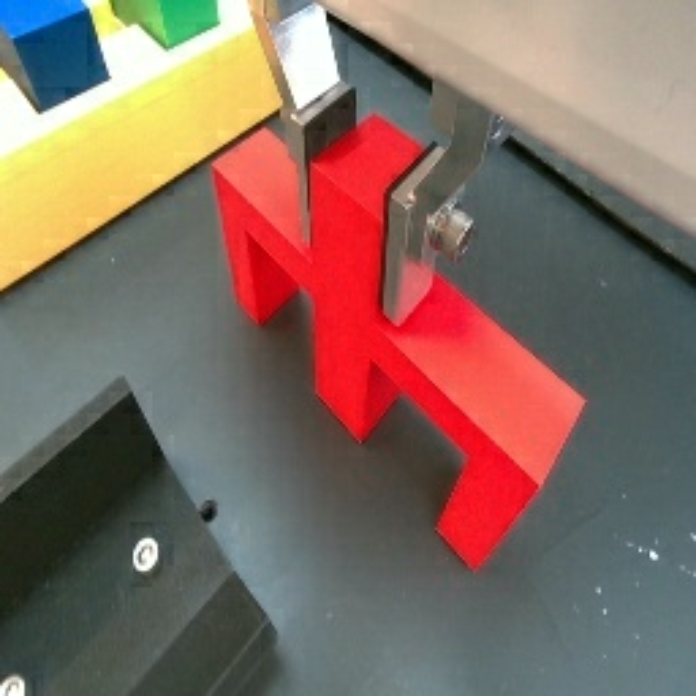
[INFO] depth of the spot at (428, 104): 32.8 centimetres
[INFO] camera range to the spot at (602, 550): 18.4 centimetres
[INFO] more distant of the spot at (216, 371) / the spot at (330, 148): the spot at (216, 371)
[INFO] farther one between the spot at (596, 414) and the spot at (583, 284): the spot at (583, 284)
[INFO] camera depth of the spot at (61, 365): 21.1 centimetres
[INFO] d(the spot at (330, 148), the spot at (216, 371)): 11.4 centimetres
